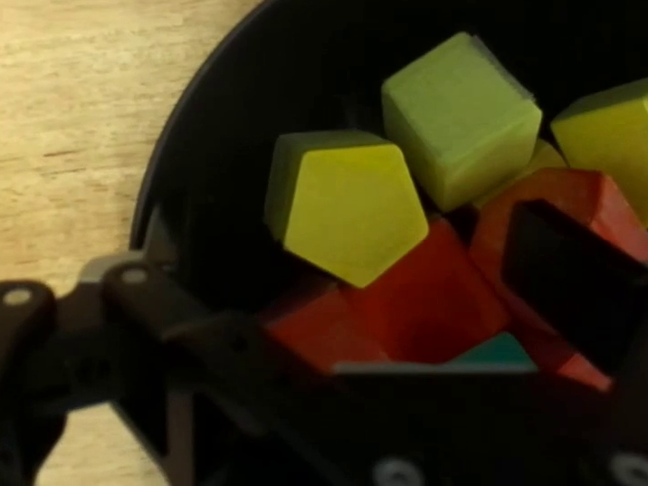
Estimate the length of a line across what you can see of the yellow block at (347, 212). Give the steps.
Physical size ≈ 3.9 cm
Endpoints: (338, 278), (359, 132)
Size in the image = sqrt((359 - 338)^2 + (278 - 132)^2) = 148 px
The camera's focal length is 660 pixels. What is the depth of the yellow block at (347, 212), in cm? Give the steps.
Distance from the camera = focal length * physical size / size in the image = 660 * 3.9 / 148 = 17.4 cm
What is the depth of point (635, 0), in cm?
16.0
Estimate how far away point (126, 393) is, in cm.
11.7
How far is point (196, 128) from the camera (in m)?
0.16
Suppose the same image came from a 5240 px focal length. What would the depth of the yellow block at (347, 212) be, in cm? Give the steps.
Distance from the camera = focal length * physical size / size in the image = 5240 * 3.9 / 148 = 138.1 cm
